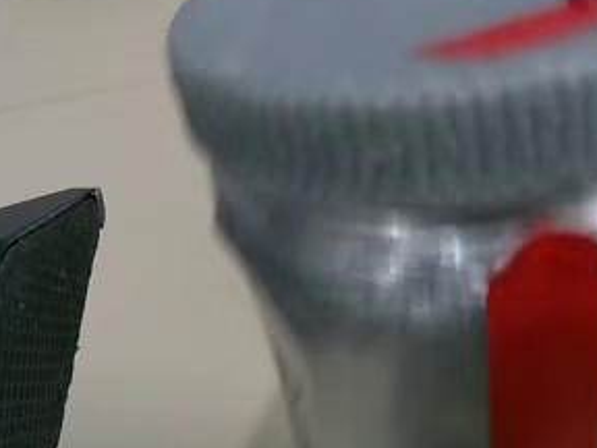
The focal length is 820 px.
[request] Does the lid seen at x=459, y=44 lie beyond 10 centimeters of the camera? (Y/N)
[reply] N
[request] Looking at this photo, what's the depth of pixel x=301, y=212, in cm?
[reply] approximately 6.1 centimeters
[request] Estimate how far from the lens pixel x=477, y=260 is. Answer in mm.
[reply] approximately 58 millimeters
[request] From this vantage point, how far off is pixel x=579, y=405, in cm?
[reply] approximately 6.2 centimeters
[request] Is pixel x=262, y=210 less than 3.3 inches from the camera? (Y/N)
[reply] Y
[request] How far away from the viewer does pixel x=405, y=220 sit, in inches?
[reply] approximately 2.3 inches
